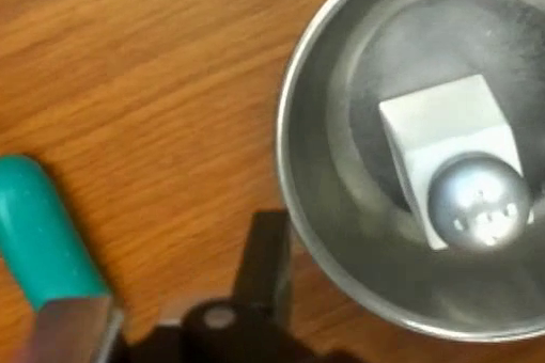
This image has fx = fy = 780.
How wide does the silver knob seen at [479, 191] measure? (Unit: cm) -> Approximately 2.9 cm
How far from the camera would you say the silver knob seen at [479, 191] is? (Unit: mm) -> Approximately 220 mm
